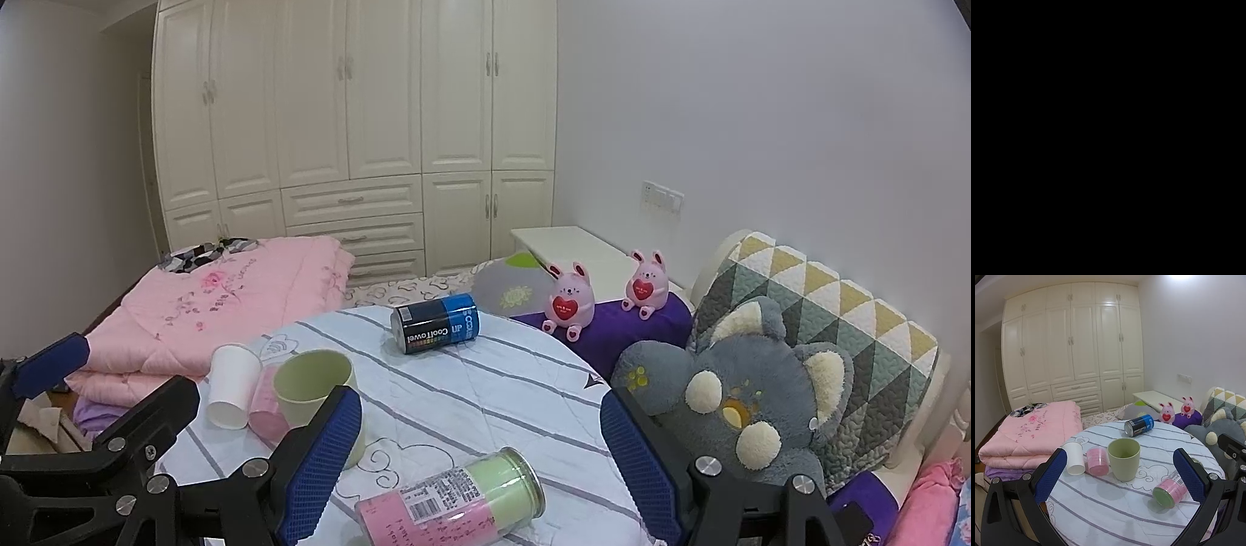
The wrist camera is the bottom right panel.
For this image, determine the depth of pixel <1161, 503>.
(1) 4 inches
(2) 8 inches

(2) 8 inches

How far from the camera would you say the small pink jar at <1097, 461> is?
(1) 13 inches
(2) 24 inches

(1) 13 inches

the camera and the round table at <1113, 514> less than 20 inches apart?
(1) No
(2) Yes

(2) Yes

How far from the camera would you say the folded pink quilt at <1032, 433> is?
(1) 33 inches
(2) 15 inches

(1) 33 inches

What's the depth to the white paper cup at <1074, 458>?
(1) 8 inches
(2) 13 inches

(2) 13 inches

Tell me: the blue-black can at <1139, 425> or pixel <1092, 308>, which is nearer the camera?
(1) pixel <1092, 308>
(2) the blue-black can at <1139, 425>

(2) the blue-black can at <1139, 425>

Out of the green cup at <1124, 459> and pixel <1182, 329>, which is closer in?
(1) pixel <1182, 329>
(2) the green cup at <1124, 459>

(2) the green cup at <1124, 459>

